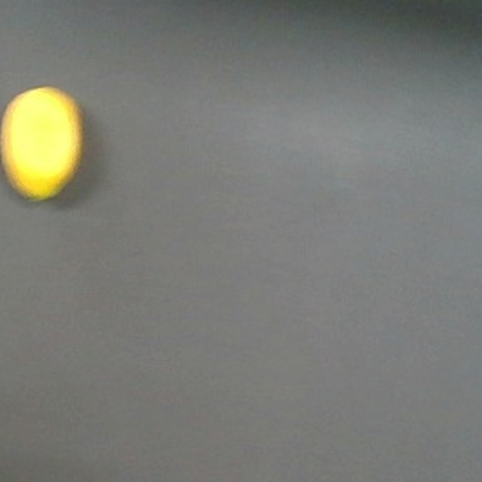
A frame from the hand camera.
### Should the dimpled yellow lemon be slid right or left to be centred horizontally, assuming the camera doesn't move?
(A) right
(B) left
(A)

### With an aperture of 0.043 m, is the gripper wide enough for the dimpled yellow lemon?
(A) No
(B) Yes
(A)

